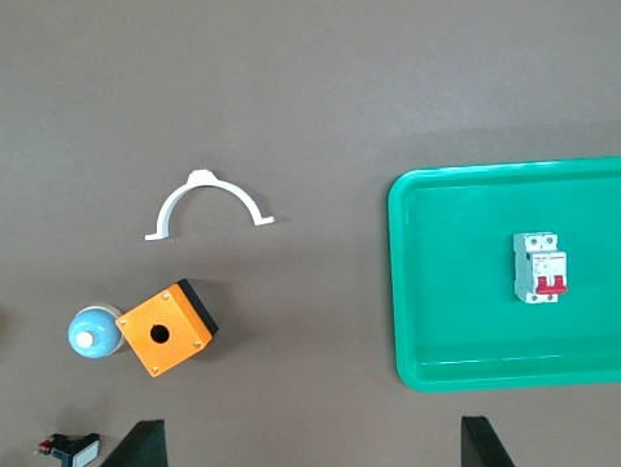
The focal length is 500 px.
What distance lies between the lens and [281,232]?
60.5 centimetres

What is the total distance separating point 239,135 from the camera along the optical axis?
59.5 centimetres

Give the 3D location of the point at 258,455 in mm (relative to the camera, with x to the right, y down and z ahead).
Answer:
(-66, 286, 644)

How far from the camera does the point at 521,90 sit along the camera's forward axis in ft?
1.840

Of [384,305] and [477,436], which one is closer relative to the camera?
[477,436]

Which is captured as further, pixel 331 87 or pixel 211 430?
pixel 211 430

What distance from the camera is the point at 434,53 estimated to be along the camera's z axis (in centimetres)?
56.4

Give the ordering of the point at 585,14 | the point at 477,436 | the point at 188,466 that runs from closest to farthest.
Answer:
the point at 477,436
the point at 585,14
the point at 188,466

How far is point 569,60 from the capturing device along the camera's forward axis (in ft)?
1.810

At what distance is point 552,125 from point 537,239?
0.138 m

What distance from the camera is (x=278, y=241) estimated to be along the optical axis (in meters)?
0.607

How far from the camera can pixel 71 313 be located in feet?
2.097

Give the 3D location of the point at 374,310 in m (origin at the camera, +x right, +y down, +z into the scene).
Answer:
(0.078, 0.094, 0.607)

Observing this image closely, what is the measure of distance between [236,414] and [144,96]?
403 mm

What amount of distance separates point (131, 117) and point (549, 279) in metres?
0.505

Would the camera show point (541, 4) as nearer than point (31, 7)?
Yes

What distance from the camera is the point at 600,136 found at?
22.01 inches

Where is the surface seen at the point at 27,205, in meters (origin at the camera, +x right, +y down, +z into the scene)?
(-0.339, -0.033, 0.627)

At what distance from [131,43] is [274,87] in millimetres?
171

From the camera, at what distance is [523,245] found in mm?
548

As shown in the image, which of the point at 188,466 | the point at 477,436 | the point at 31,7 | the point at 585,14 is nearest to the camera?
the point at 477,436

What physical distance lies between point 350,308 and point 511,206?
227 millimetres

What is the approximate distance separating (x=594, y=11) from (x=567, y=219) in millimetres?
236
